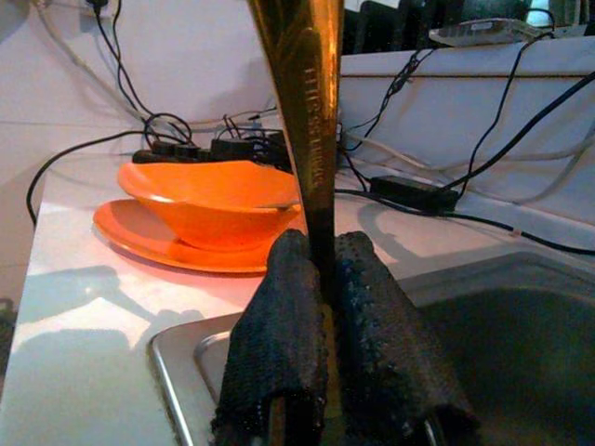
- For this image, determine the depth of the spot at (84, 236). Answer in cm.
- That's 35.4 centimetres.
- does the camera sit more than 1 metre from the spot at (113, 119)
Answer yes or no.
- no
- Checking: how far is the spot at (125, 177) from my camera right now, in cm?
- Maybe 34.3 centimetres.
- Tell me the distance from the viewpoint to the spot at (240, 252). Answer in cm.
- Looks like 33.0 centimetres.
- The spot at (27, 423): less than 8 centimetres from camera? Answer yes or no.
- no
